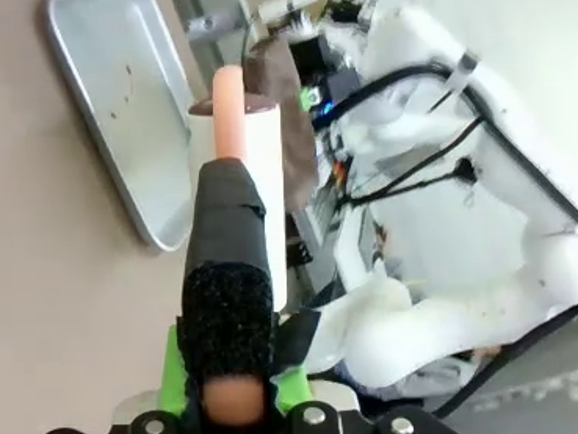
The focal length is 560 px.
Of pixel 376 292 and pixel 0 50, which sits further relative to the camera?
pixel 376 292

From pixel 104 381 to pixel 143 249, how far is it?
19.8 centimetres

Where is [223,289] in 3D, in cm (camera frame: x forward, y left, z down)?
(11.9, 1.4, 1.5)

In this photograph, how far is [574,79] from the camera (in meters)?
3.66

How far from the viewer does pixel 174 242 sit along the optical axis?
2.439 feet

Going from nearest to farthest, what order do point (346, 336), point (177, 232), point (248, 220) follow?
point (248, 220), point (177, 232), point (346, 336)

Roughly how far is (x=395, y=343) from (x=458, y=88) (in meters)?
0.41

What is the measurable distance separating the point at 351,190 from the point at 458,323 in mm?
1784

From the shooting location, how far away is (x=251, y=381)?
0.12 meters

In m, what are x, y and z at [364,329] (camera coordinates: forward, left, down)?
(0.922, -0.126, 0.187)

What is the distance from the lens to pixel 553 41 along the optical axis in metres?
3.61

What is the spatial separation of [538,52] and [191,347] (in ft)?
13.63

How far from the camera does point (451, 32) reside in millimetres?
3746

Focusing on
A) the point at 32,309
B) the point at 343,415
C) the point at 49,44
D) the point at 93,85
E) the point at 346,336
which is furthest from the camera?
the point at 346,336

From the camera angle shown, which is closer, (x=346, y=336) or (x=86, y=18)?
(x=86, y=18)

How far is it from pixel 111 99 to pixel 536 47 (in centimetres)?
369.5

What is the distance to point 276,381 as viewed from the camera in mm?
121

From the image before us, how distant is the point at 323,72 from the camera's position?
2.214 ft

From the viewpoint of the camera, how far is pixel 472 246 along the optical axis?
4.05m

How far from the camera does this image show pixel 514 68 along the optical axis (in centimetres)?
374.4

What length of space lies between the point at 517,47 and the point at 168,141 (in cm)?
353.0

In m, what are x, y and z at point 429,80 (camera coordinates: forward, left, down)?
(0.808, -0.211, -0.201)

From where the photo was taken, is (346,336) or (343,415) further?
(346,336)
